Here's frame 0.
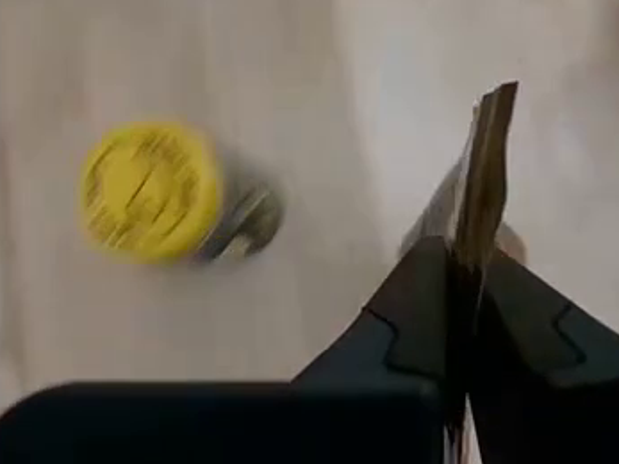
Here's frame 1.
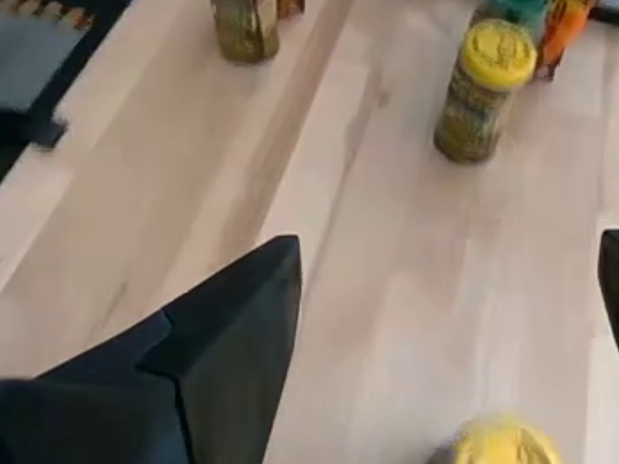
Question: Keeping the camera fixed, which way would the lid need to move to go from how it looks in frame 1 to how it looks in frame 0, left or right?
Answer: left

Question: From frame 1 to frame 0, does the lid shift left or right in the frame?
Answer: left

